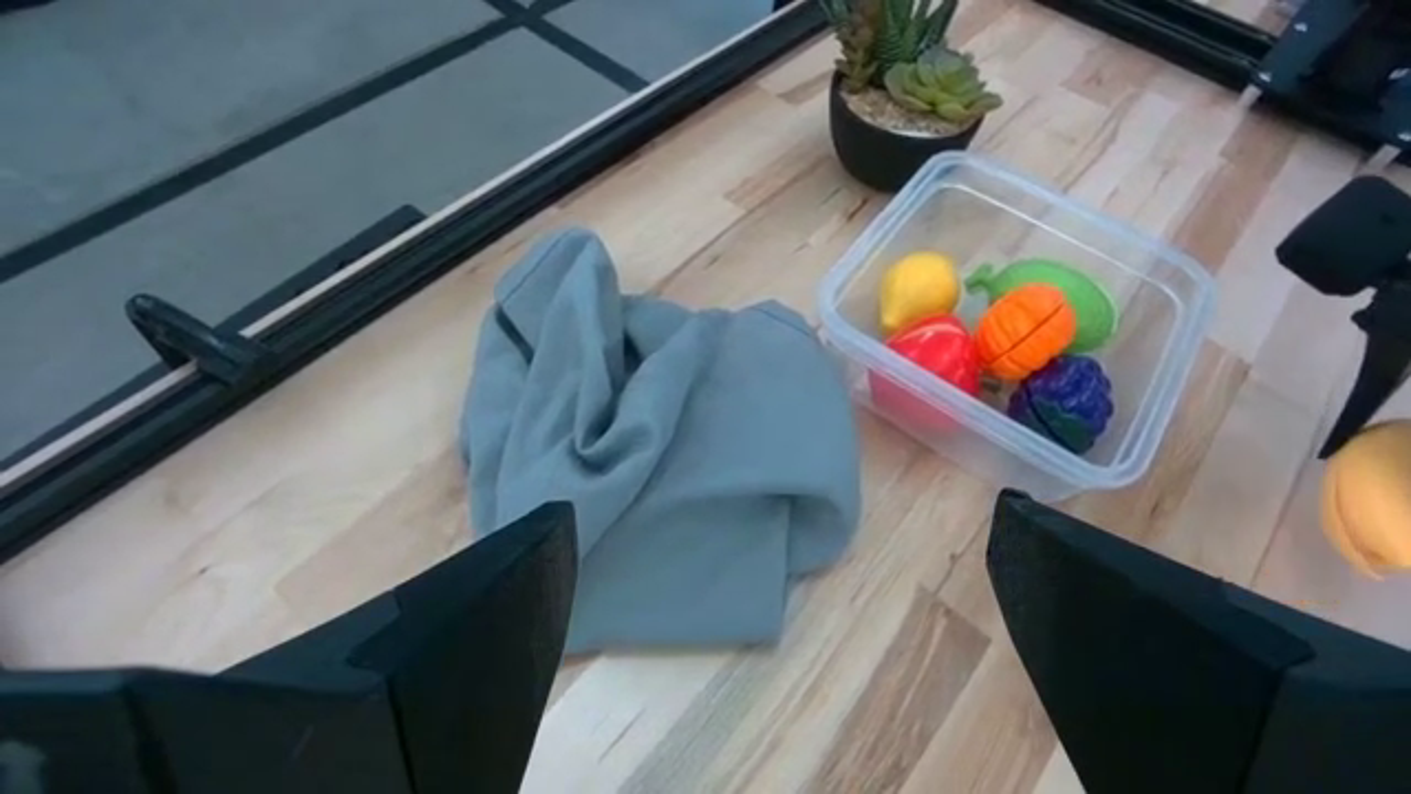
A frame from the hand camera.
### Facing the same way as the lens, would the orange toy pumpkin be off to your left or right?
right

### Which edge of the photo, left or right, is the purple fruit at (1061,400) farther from?
left

### Pushed sideways the short way to the frame's border, which border does the orange toy pumpkin hit, right or left?
right

